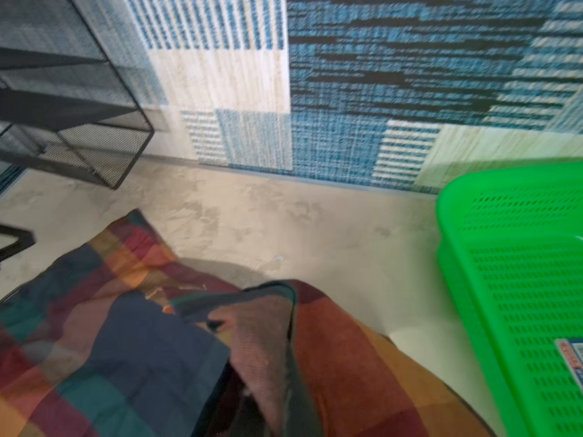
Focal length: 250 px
deeper object, the surface at column 507, row 144 vs the surface at column 395, row 63: The surface at column 507, row 144
the surface at column 303, row 274 distance to camera: 0.350 m
depth reading for the surface at column 110, row 374: 0.284 m
